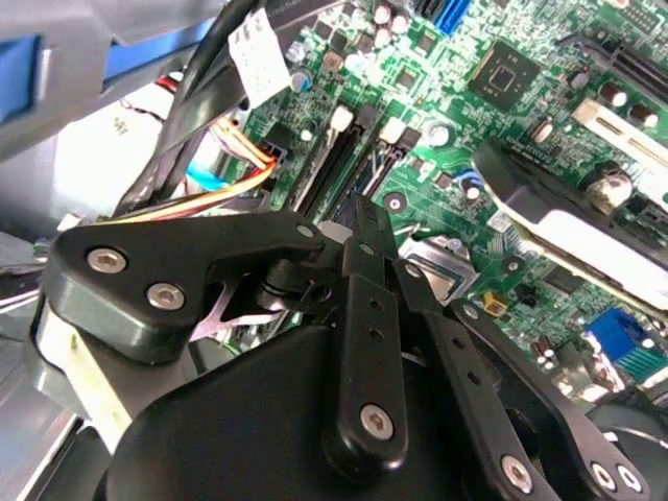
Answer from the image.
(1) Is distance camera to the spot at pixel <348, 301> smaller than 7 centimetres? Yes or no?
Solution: no
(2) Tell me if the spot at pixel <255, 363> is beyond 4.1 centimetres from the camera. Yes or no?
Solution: yes
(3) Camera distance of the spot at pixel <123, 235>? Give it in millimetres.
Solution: about 83 millimetres
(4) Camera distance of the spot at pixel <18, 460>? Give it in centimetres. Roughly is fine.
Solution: about 16 centimetres
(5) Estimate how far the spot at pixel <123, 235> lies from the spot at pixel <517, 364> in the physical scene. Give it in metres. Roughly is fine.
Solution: about 0.10 metres
